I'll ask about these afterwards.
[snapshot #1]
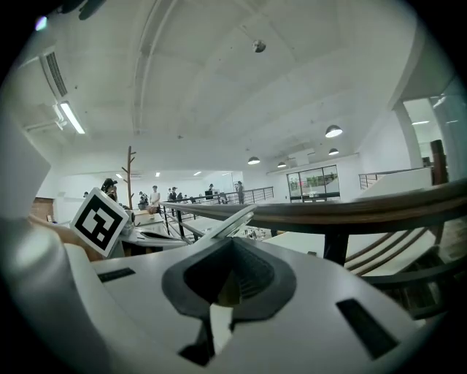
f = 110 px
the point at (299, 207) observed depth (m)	0.3
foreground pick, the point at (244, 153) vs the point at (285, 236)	point at (285, 236)
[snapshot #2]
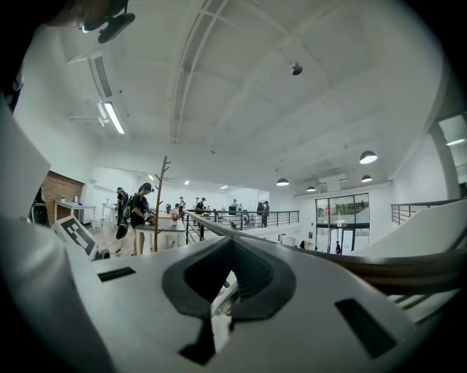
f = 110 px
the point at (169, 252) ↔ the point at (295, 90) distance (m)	3.2
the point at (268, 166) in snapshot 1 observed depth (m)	5.7
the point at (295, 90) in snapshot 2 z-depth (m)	1.8
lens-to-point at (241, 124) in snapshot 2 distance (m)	3.0
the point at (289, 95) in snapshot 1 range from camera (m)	2.3
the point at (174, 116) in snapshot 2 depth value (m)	2.6
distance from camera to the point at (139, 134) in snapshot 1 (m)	2.9
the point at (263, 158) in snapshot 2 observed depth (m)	4.6
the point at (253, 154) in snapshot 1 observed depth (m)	5.5
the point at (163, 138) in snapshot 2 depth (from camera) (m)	3.4
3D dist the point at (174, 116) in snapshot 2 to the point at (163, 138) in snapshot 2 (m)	1.2
